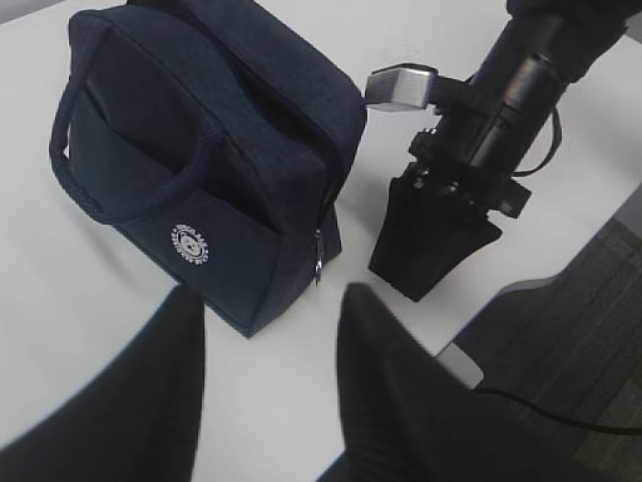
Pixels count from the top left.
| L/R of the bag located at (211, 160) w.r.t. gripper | Left. |
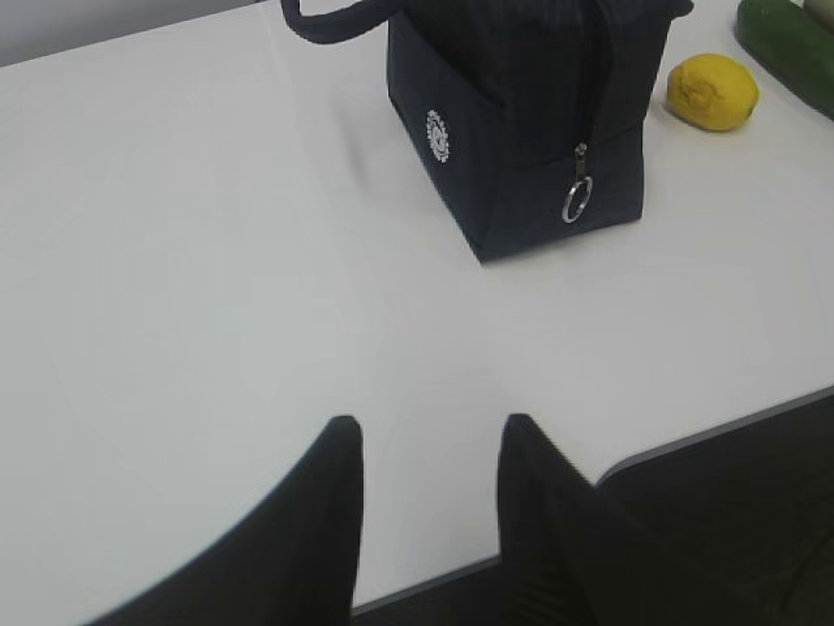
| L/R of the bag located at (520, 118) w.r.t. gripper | Right. |
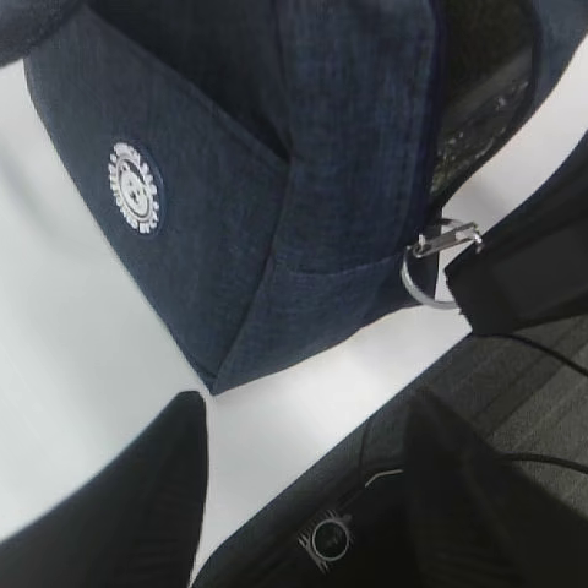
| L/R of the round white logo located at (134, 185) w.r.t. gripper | Left. |
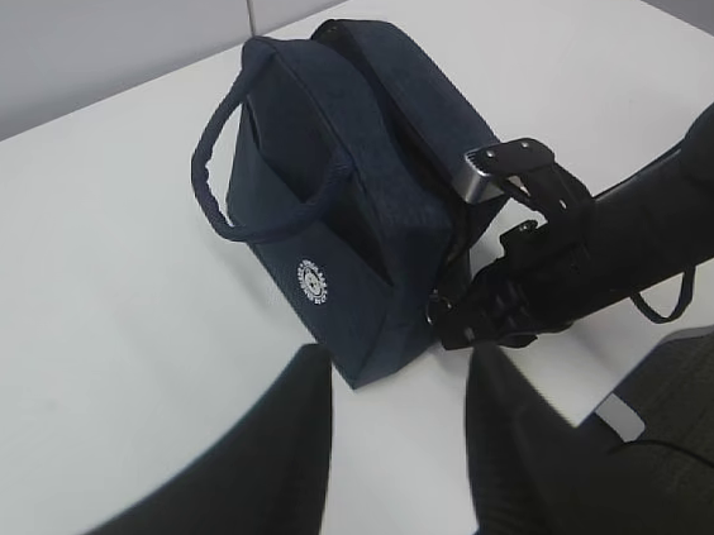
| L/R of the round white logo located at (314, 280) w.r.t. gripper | Left. |
